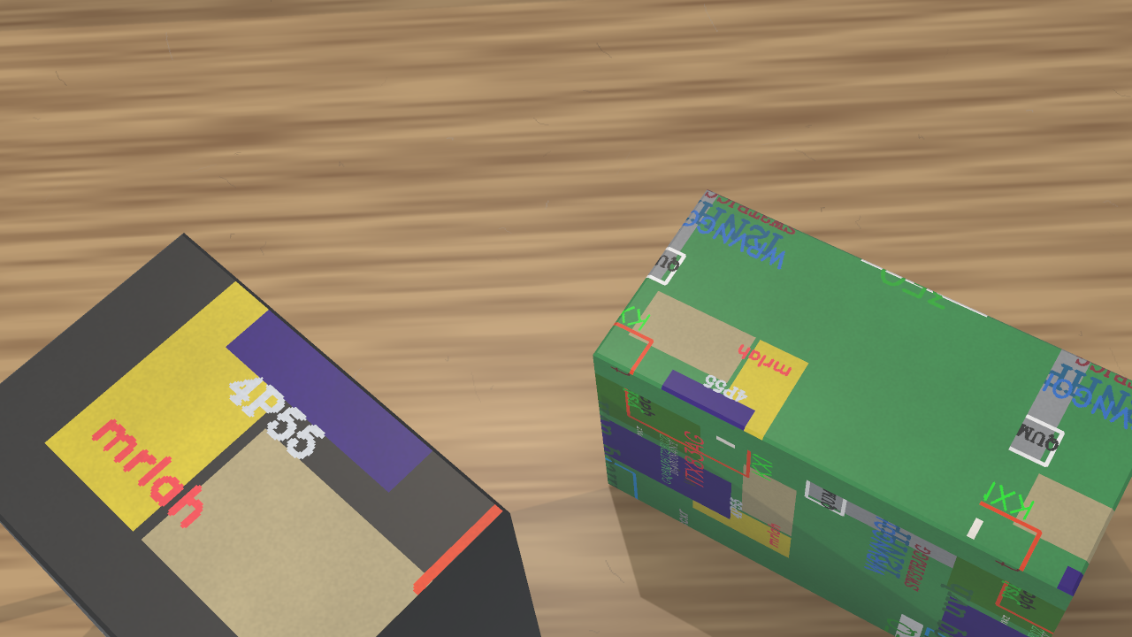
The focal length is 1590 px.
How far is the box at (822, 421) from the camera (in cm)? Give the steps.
Actual size ≈ 12.3 cm
Edges: (612, 327), (1096, 545)
Size in the image = √((1096 - 612)² + (545 - 327)²) = 531 px
Depth = focal length · actual size / size in the image = 1590 · 12.3 / 531 = 36.8 cm
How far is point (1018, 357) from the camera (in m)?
0.379
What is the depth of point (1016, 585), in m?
0.360
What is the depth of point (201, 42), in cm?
55.2
